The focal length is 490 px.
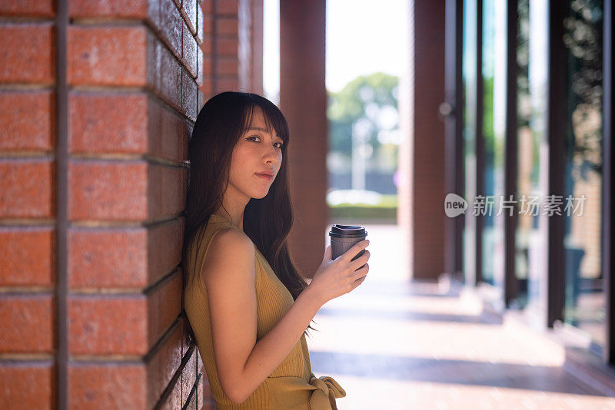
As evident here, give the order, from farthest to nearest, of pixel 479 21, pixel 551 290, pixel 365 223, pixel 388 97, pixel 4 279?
1. pixel 388 97
2. pixel 365 223
3. pixel 479 21
4. pixel 551 290
5. pixel 4 279

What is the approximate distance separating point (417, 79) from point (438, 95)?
0.42 m

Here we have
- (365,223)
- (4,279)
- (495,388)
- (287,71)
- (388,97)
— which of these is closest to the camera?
(4,279)

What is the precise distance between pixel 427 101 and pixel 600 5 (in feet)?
13.3

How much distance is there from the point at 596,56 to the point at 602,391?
7.81 feet

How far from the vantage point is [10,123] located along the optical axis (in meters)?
0.73

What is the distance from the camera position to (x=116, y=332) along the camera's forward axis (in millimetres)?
759

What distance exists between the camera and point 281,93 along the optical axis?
7.62 m

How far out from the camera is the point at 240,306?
107 centimetres

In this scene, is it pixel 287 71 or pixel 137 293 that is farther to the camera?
pixel 287 71

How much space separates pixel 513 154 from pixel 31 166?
5.13m

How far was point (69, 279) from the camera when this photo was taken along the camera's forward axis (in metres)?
0.75

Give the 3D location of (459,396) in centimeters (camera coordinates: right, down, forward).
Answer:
(97, 122, 313)

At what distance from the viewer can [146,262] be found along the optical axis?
0.77 metres

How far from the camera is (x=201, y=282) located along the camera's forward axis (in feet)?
3.59

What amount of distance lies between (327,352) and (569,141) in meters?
2.68

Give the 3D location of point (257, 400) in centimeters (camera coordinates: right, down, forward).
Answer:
(-13, 49, 122)

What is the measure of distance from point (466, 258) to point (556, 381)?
3.44 m

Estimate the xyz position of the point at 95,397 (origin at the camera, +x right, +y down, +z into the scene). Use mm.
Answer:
(-326, 297, 756)

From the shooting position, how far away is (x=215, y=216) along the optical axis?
1.23 meters

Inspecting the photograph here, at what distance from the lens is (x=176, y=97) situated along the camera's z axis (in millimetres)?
987

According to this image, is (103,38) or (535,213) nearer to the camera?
(103,38)
